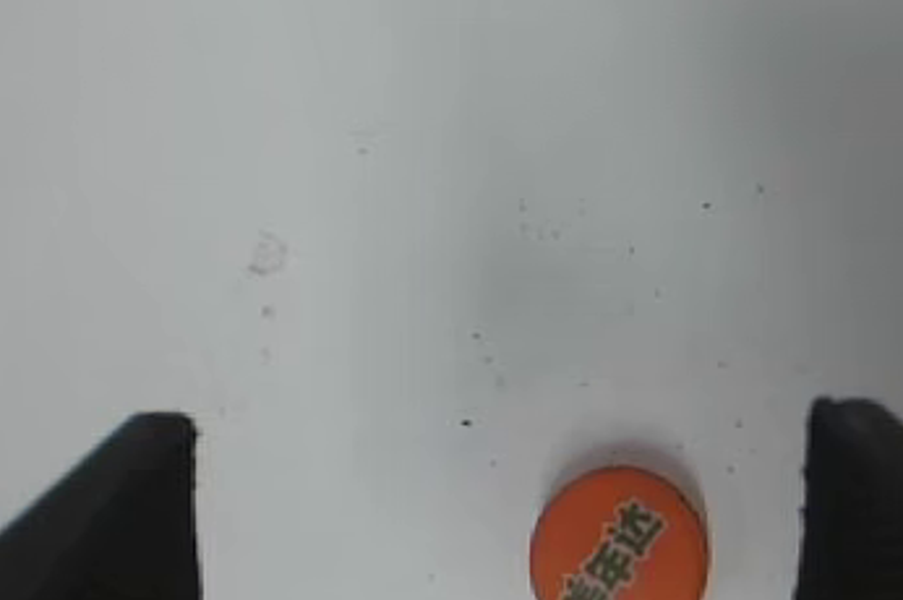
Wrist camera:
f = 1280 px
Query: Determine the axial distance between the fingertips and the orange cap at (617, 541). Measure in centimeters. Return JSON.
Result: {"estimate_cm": 6.0}
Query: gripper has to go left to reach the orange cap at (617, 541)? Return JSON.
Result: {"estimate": false}
